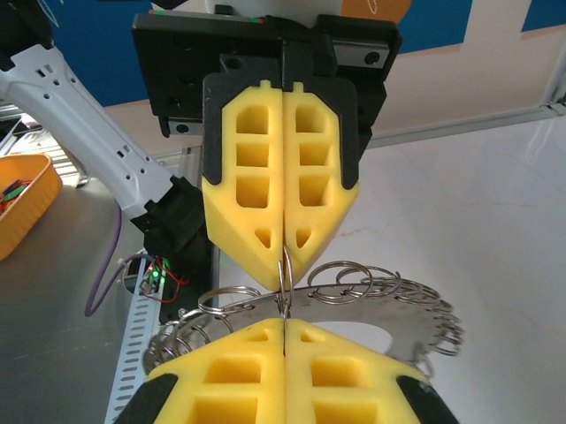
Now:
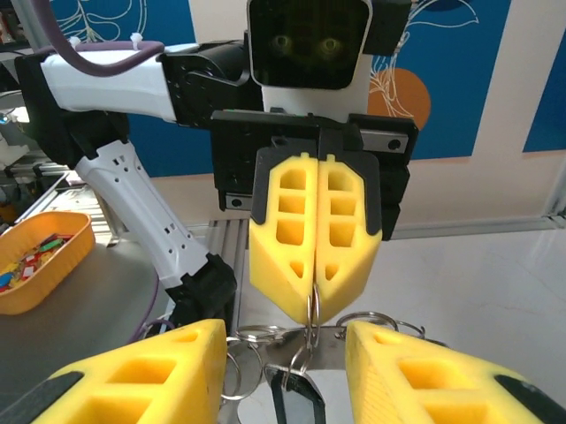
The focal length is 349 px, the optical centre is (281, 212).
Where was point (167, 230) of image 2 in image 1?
[121, 154]
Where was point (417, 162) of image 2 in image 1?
[403, 57]
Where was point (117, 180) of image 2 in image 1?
[46, 96]
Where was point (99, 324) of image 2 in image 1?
[77, 265]
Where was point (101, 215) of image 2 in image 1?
[64, 155]
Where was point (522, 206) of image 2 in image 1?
[518, 97]
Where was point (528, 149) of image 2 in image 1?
[528, 28]
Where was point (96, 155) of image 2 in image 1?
[12, 65]
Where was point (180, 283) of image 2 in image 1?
[145, 211]
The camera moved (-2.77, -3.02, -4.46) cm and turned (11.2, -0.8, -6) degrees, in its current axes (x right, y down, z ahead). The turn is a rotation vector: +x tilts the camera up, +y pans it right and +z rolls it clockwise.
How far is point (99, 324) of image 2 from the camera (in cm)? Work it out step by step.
Same point in image 1: (77, 265)
Lens distortion: small
Without the rotation = (77, 265) rotated by (-11.2, 0.8, 6) degrees = (66, 314)
Shift in x = 66 − 99 = -33 px
Pixels from centre = 66 − 281 = -215 px
Depth = (focal length × move right − pixels from centre × move ahead) / shift = (349 × (-2.77) − (-215) × (-4.46)) / (-33) = (-966.73 − 958.9) / (-33) = -1925.63 / (-33) = 58.4 cm
